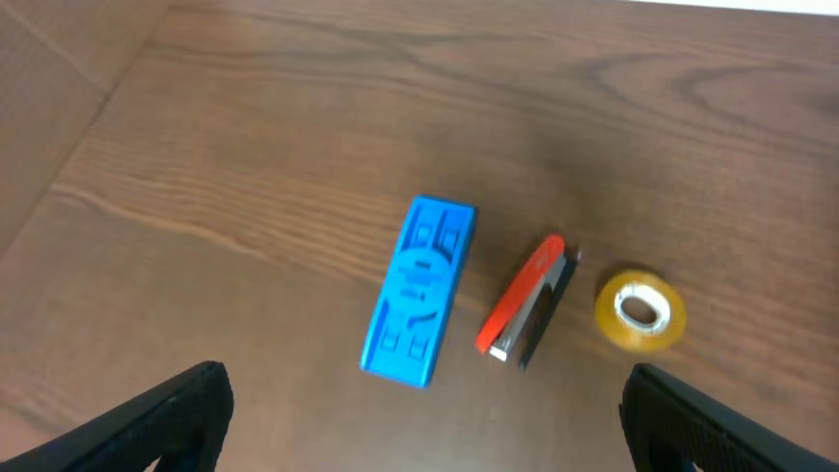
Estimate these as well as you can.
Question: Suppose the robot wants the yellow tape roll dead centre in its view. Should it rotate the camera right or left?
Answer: Right.

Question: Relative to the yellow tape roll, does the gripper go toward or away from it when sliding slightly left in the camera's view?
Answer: Away from.

